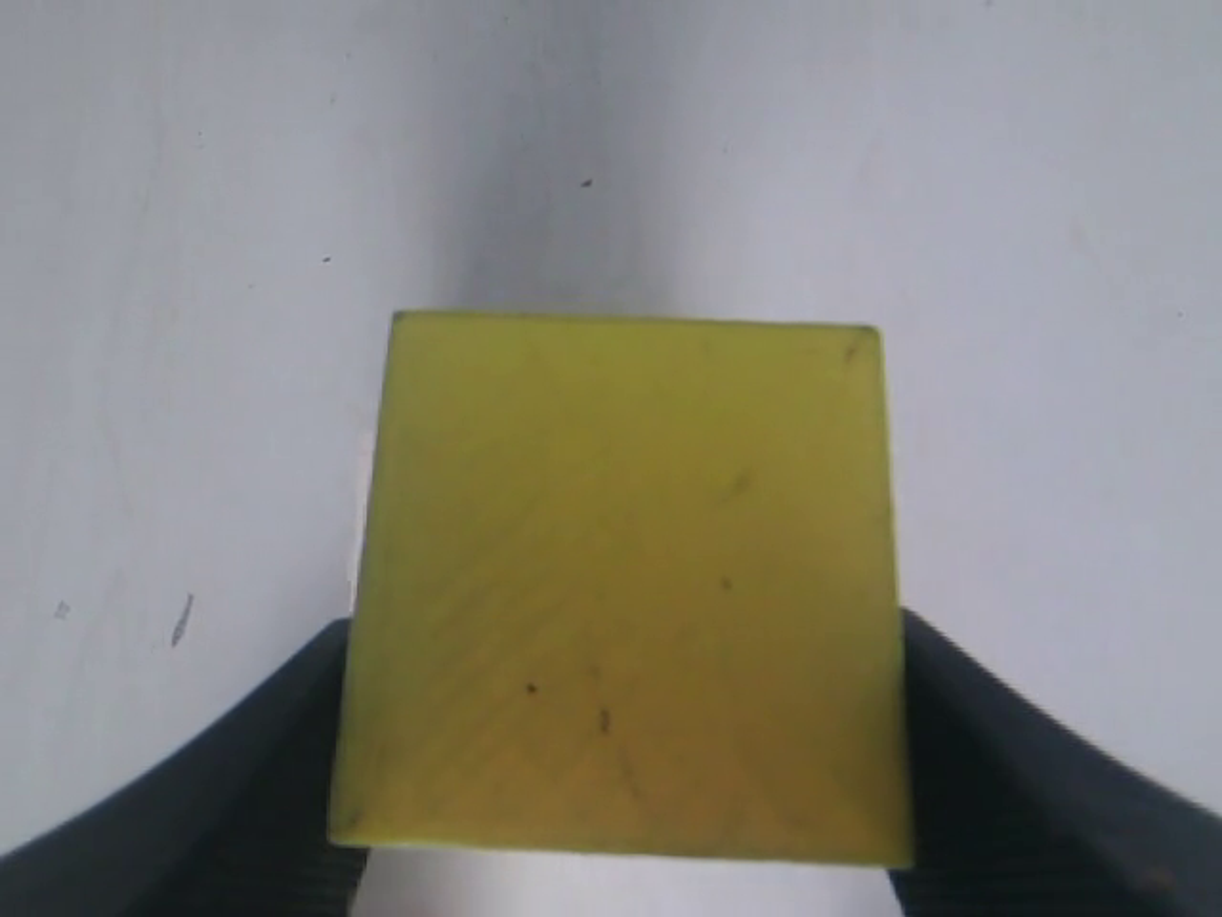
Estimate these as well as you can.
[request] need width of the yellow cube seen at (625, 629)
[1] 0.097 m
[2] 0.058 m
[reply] 2
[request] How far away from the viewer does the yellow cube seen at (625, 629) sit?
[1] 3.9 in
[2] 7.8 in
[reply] 1
